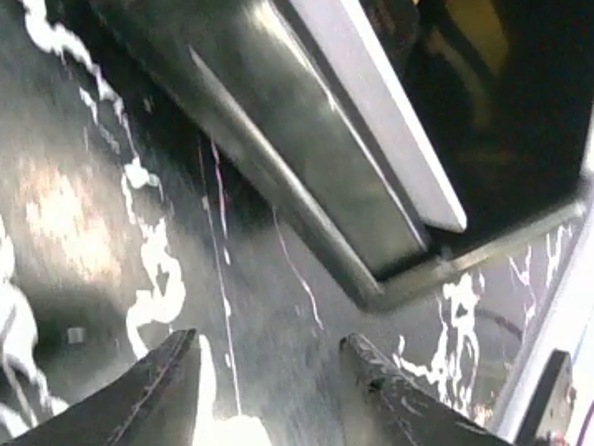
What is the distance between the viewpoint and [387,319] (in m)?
0.26

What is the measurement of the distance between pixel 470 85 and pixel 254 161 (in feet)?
0.34

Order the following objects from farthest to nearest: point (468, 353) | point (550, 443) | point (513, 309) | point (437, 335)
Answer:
1. point (550, 443)
2. point (513, 309)
3. point (468, 353)
4. point (437, 335)

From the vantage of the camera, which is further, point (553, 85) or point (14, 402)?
point (553, 85)

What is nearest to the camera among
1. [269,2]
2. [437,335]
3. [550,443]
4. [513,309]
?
[269,2]

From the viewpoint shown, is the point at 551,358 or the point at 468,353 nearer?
the point at 468,353

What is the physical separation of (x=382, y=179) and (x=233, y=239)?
0.159 feet

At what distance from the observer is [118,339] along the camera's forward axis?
151mm

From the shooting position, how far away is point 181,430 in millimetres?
117

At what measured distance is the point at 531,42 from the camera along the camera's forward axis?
211mm

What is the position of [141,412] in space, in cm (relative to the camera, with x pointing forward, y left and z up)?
(9.2, 2.3, -2.8)

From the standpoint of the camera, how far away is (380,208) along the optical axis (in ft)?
0.53

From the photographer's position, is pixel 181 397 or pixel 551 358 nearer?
pixel 181 397

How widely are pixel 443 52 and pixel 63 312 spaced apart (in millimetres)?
155

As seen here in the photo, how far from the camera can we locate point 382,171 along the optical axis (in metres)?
0.15

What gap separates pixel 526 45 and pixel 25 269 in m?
0.17

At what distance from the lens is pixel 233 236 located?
18.0 cm

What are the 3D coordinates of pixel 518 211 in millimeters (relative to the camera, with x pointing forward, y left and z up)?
(178, -60, 3)

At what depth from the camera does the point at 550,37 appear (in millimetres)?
209

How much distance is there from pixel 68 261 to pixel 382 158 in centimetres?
7.5

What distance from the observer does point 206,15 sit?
113 millimetres

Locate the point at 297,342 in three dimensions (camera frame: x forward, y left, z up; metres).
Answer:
(0.210, 0.000, -0.039)

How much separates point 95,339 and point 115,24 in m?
0.07
